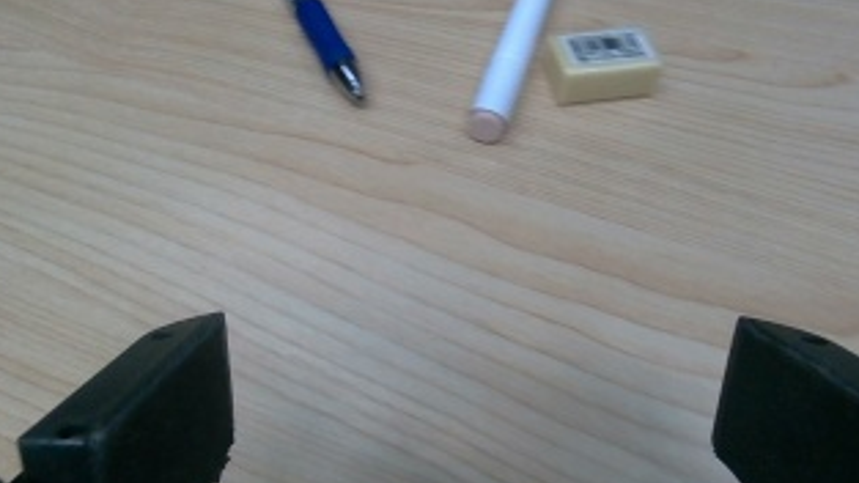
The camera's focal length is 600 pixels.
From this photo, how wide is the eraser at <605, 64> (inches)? Something like 0.9 in.
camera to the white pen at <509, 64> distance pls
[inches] About 7.5 in from the camera.
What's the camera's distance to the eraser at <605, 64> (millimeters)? I'd say 187 mm.
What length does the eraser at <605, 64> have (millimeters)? It's 36 mm long.
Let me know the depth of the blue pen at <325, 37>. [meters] I'd say 0.204 m.
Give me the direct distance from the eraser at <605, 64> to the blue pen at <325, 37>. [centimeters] Around 9.4 cm, point to point.
